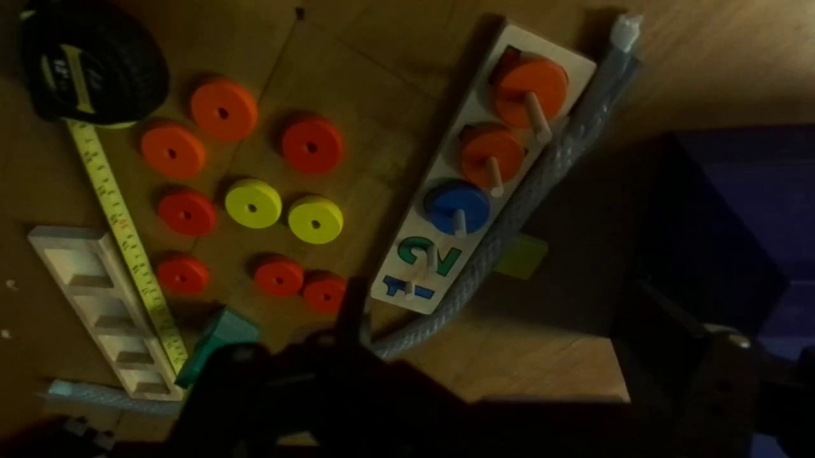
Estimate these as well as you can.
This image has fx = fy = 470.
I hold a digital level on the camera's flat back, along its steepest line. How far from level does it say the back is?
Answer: 40 deg
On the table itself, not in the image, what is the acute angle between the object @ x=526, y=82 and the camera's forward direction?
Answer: 18 deg
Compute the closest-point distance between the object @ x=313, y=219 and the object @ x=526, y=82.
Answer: 3.6cm
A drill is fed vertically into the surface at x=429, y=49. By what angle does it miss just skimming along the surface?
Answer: 90 deg
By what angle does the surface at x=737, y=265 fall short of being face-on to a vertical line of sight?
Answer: 88 deg
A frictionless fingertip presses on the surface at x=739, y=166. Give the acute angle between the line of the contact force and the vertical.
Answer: 89 deg
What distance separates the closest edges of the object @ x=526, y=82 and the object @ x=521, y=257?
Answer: 2.1cm
